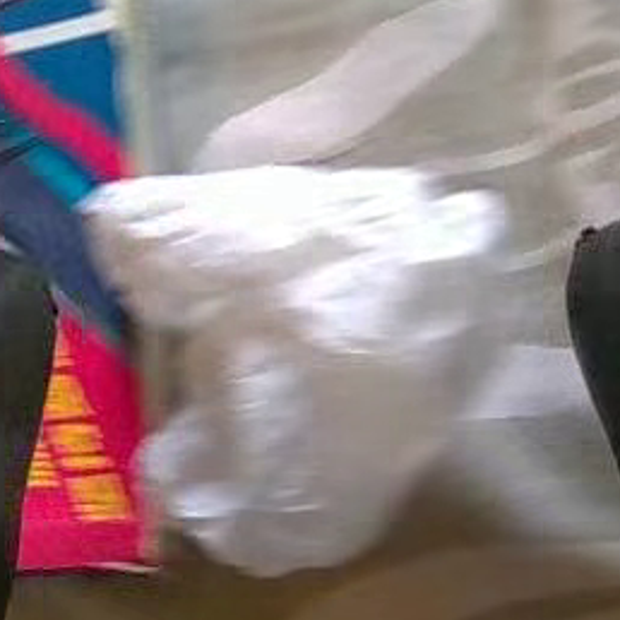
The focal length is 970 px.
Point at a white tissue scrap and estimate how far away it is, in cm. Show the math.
Location: (330, 296)
Edges: (292, 170), (327, 562)
Apparent size = √((327 - 292)² + (562 - 170)²) = 394 px
Physical size ≈ 4.9 cm
Depth = focal length · physical size / apparent size = 970 · 4.9 / 394 = 12.1 cm
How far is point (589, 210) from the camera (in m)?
0.12
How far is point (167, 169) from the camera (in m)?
0.12
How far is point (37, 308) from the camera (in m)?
0.09
